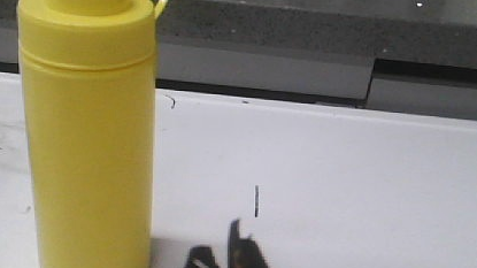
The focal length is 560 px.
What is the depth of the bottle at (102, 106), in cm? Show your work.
Physical span ≈ 5.8 cm
Edges: (25, 111), (153, 104)
Span in pixels = √((153 - 25)² + (111 - 104)²) = 128 px
Distance from the camera = focal length × physical span / span in pixels = 560 × 5.8 / 128 = 25.4 cm
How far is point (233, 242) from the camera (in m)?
0.37
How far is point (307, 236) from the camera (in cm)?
37.7
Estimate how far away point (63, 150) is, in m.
0.26
